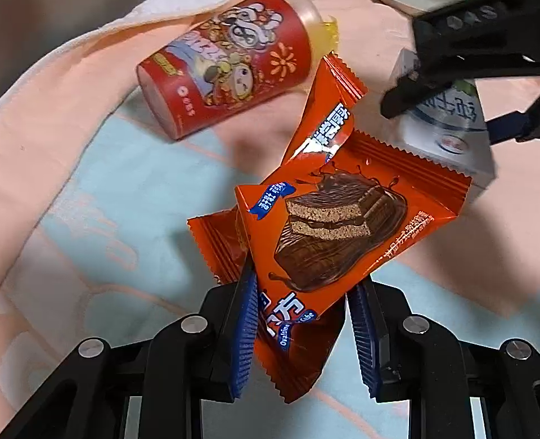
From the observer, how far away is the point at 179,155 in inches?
8.41

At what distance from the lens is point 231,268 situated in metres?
0.129

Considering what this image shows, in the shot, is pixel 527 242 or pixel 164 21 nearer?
pixel 527 242

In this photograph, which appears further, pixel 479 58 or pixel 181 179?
pixel 181 179

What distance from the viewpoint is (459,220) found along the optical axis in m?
0.201

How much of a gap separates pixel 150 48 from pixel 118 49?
0.099 ft

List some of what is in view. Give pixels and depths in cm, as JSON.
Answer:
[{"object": "carton", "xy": [454, 139], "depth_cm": 17.0}, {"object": "pink towel", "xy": [21, 167], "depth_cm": 17.0}, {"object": "red paper cup", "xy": [226, 63], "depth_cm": 19.0}]

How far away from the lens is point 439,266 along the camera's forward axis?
18.1 cm

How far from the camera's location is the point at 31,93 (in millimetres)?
185

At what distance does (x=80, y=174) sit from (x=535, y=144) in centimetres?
38.7

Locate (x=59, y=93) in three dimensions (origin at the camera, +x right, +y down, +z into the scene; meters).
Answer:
(-0.155, -0.083, 0.204)

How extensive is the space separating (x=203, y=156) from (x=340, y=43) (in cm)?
21.7

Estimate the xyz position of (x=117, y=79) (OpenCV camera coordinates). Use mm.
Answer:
(-121, -104, 235)

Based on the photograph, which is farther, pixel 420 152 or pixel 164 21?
pixel 164 21

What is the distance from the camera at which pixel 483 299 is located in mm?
168

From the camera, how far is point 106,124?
0.737ft

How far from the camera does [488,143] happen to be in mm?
172

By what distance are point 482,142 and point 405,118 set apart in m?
0.053
